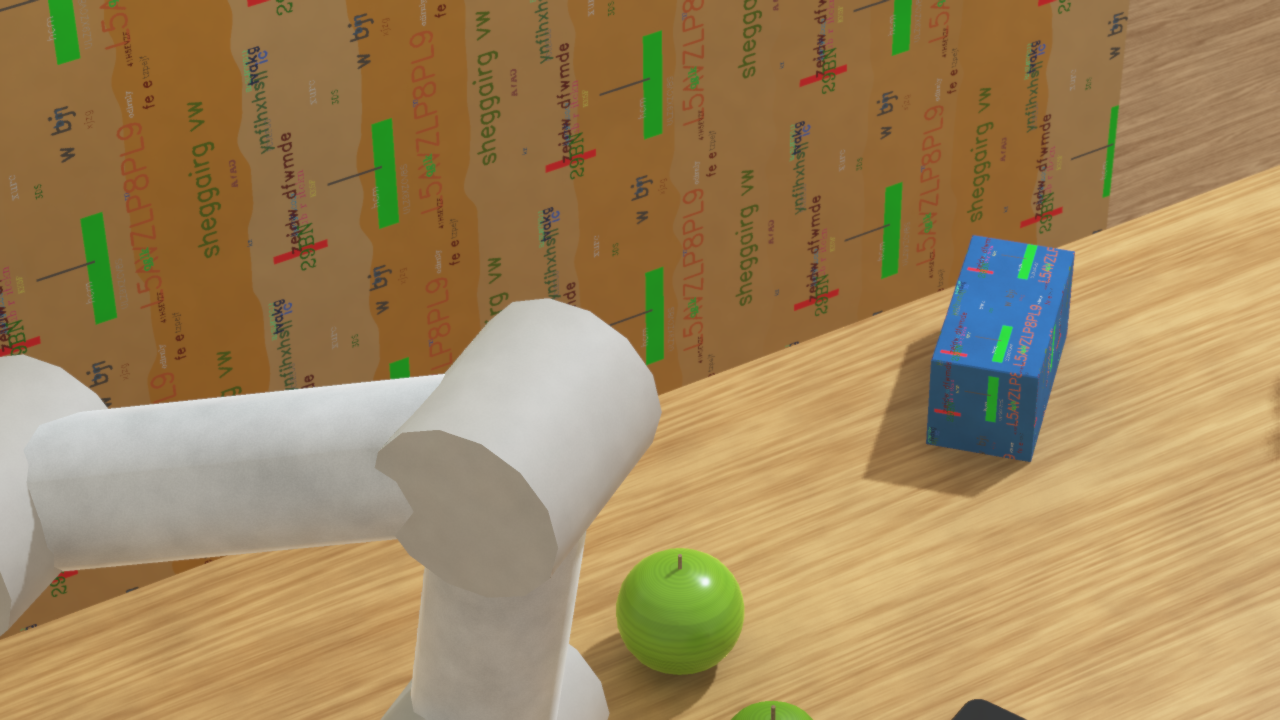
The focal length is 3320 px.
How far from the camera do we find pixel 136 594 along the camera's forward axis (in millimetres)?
2030

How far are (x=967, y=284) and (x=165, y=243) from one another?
56.2 cm

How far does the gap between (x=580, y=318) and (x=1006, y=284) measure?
0.59 meters

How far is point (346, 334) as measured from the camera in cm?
242.8

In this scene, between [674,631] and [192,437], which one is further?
[674,631]

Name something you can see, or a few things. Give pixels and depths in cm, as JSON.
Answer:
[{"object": "box", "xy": [1000, 348], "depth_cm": 209.2}]

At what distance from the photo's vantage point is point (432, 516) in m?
1.59

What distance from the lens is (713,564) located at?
1951mm

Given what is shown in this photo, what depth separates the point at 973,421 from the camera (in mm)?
2106

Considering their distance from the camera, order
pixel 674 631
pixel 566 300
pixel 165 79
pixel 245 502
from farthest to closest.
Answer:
1. pixel 566 300
2. pixel 165 79
3. pixel 674 631
4. pixel 245 502

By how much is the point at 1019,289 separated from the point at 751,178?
0.45 meters

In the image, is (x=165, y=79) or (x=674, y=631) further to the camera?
(x=165, y=79)

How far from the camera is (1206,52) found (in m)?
4.13

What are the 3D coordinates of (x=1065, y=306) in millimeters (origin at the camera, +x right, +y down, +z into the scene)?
(278, -35, 2167)

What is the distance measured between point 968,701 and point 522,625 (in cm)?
39.2

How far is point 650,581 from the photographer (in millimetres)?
1938

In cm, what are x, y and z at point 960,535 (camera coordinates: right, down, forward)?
(19.9, 10.9, 206.3)

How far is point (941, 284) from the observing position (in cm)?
272.8
